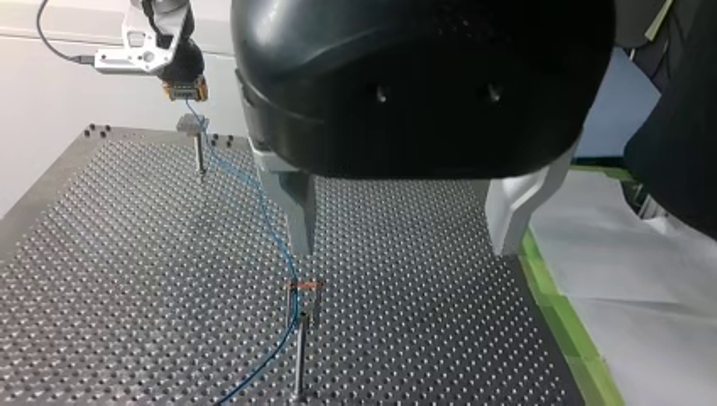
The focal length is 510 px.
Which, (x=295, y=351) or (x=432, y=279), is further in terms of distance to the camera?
(x=432, y=279)

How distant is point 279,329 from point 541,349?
0.337m

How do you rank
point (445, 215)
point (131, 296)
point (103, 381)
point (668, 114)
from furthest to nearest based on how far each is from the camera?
point (668, 114), point (445, 215), point (131, 296), point (103, 381)

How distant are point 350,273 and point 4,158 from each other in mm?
1374

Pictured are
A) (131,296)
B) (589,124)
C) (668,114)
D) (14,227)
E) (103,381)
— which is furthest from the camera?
(589,124)

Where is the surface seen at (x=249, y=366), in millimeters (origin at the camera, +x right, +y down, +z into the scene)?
(-132, 169, 593)

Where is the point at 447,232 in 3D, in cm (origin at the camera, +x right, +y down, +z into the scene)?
(14.0, 2.3, 86.3)

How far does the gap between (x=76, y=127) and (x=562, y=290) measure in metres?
1.404

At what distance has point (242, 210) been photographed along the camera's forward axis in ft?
2.795

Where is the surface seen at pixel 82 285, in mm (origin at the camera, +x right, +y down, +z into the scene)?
(-367, 86, 672)

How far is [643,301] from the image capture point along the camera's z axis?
77.2 centimetres

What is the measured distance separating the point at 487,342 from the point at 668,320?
0.952 ft

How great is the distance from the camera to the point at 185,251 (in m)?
0.751

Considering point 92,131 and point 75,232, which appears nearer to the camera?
point 75,232

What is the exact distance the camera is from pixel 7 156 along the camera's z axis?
5.113 feet

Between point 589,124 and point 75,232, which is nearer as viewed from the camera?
point 75,232

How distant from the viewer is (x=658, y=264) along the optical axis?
2.821ft

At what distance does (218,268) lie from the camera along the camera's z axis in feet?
2.389

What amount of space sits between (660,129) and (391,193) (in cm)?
56.2

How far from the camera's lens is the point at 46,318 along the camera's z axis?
2.029 feet

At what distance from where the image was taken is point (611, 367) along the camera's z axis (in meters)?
0.651

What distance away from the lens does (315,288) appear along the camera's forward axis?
0.494 meters

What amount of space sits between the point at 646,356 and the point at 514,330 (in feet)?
0.563
